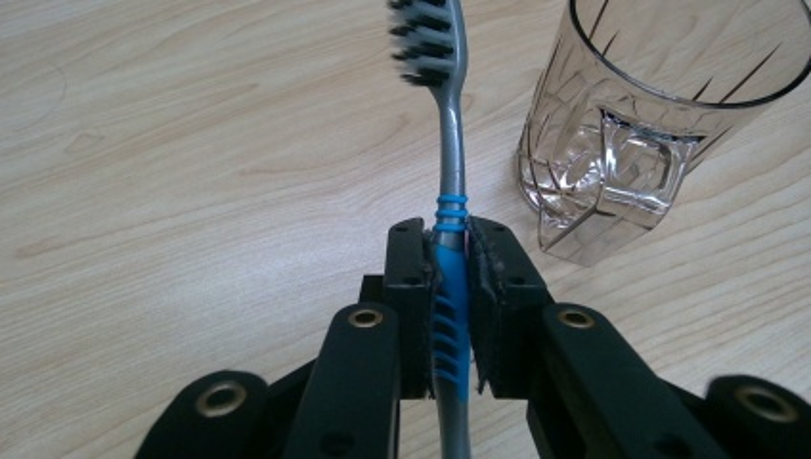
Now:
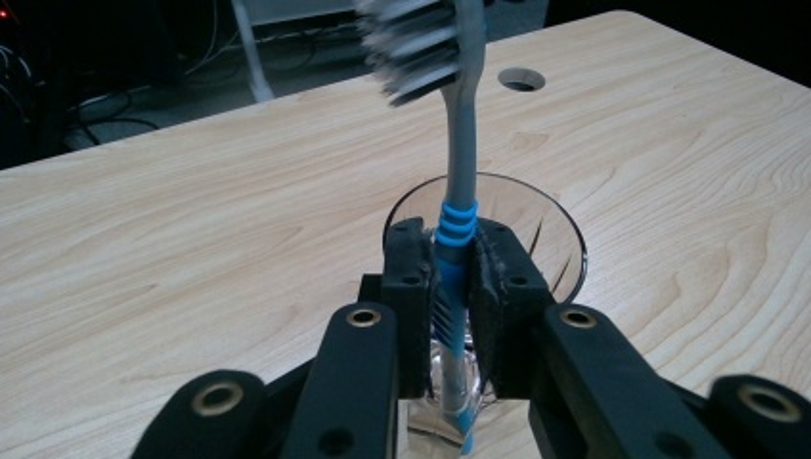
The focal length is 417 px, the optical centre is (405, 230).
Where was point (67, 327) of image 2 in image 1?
[178, 120]
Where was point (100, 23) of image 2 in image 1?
out of view
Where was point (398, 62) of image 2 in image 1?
moved
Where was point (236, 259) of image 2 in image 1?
[337, 63]
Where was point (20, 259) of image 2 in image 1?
[114, 49]
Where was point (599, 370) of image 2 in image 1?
on the gripper
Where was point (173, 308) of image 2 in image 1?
[278, 109]
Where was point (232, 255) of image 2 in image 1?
[332, 59]
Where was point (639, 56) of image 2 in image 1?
out of view
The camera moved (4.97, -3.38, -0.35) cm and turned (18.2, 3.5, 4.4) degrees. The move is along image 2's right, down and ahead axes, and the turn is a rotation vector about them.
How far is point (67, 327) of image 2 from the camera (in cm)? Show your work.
Match in image 1: (178, 120)
Lens distortion: small
With the camera's turn undone = (178, 120) rotated by (-18.2, -3.5, -4.4) degrees = (147, 272)
Disparity in x = 147 - 67 = 80 px
Pixels from centre = 147 - 405 = -258 px
Depth = (focal length * move right - pixels from centre * move ahead) / disparity = (417 * 4.97 - (-258) * (-0.35)) / 80 = (2072.49 - 90.3) / 80 = 1982.19 / 80 = 24.8 cm
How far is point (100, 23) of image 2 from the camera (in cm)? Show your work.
Match in image 1: out of view, so can't triangulate
Estimated depth ~ 137.0 cm
